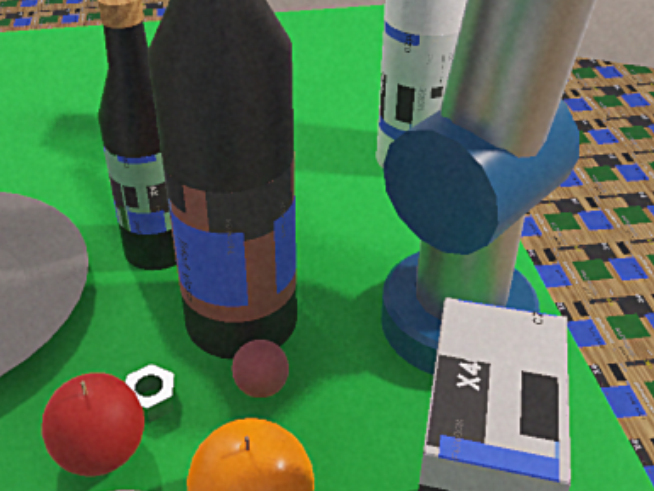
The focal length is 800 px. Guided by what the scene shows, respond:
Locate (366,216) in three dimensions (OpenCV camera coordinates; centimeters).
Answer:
(3.4, -2.7, 72.4)

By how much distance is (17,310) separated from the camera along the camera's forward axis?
622mm

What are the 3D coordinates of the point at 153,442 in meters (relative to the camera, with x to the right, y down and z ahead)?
(-0.117, 0.132, 0.536)

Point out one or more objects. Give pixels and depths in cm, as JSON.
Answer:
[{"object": "bottle", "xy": [226, 143], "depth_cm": 46.8}]

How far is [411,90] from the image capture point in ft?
2.316

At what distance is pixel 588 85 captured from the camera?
2704 millimetres

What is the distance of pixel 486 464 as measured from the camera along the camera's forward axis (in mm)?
333

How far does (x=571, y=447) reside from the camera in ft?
1.779

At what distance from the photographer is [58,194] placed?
2.440 feet

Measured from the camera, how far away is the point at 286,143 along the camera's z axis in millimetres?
498

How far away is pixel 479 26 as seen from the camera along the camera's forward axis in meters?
0.432
